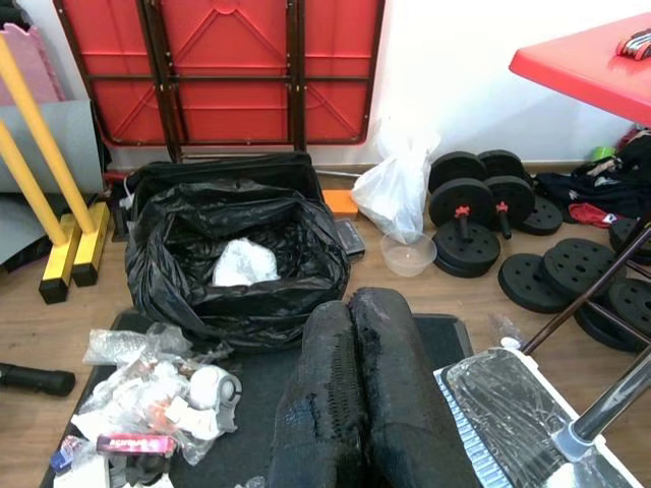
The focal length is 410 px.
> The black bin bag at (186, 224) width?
It's about 50.1 cm across.
